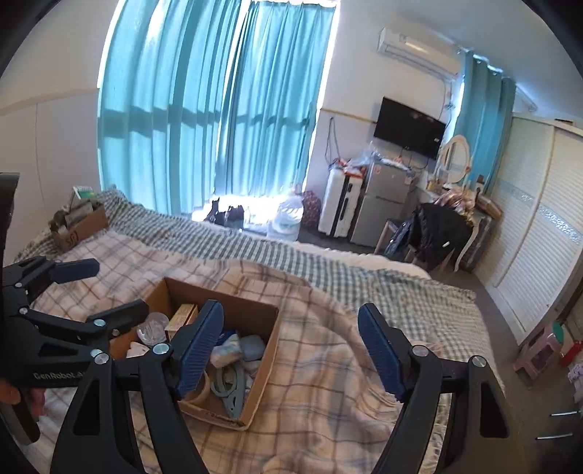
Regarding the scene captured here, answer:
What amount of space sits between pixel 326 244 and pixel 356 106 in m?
1.365

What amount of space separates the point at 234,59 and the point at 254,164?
1.204 metres

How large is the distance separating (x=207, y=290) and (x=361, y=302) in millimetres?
336

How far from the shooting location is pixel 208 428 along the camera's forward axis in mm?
238

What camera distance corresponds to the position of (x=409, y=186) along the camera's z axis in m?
1.788

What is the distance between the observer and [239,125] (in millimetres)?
2078

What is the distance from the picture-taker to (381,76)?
5.169 ft

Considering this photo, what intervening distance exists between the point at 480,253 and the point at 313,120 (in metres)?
2.342

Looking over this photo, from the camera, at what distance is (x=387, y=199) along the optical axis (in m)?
1.844

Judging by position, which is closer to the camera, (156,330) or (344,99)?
(156,330)

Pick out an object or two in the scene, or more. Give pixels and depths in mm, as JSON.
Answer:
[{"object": "plaid blanket", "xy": [328, 328], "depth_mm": 406}]

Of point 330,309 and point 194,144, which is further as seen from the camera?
point 194,144

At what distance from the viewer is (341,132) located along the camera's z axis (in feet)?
6.406

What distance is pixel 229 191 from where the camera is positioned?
2.416 m

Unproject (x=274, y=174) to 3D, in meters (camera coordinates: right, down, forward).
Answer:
(-0.174, -0.755, 2.334)

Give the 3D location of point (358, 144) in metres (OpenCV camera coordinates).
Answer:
(0.660, -0.977, 1.972)

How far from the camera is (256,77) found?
1800 millimetres

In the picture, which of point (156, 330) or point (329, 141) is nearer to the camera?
point (156, 330)
